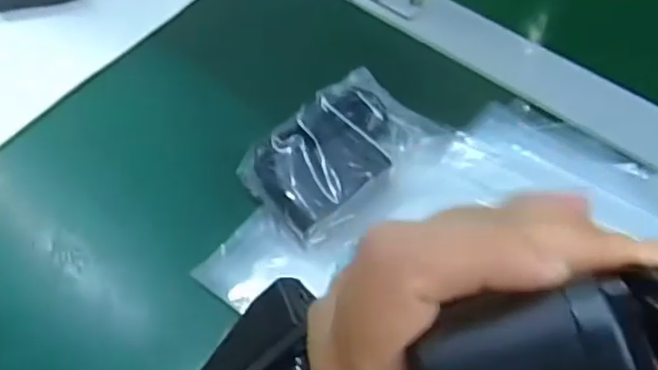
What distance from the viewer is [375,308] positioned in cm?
13.6

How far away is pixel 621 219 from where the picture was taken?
39.9 centimetres

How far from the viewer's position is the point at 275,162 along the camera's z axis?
399 millimetres

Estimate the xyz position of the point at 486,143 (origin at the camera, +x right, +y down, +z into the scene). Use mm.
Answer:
(100, -27, 432)

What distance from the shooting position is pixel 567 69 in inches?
19.39

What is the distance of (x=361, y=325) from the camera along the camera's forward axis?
0.458 feet

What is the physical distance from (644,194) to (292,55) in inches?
10.92

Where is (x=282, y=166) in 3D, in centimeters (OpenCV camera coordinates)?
(-3.1, -1.1, 39.7)

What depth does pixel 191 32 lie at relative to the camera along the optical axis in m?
0.515

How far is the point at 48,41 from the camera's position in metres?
0.523

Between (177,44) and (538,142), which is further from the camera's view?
(177,44)

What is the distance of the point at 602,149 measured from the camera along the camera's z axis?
0.437 m

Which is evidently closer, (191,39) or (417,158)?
(417,158)

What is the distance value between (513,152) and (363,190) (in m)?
0.104

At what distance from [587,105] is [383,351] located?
38.5cm

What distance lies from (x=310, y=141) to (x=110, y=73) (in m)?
0.190

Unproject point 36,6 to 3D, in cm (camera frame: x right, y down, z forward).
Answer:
(-24.6, -14.9, 51.8)

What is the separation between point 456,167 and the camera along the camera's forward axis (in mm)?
429

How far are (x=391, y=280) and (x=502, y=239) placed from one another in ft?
0.083

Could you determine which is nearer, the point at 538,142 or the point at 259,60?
the point at 538,142
